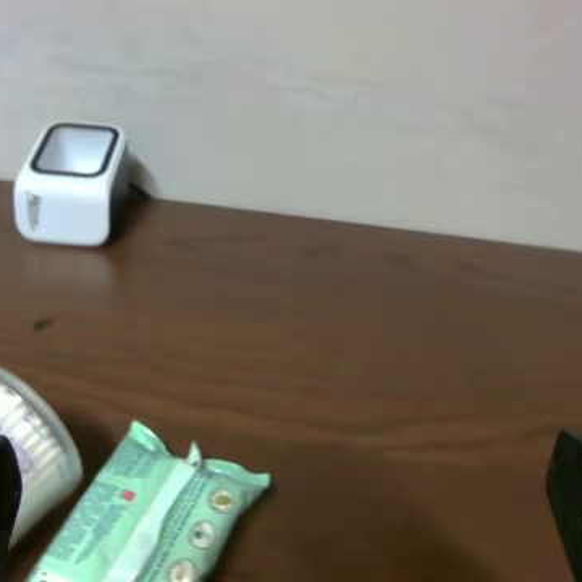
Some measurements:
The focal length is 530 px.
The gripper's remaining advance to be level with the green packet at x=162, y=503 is 10.8 cm.
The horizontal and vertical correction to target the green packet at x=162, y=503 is 5.3 cm left and 12.1 cm down.
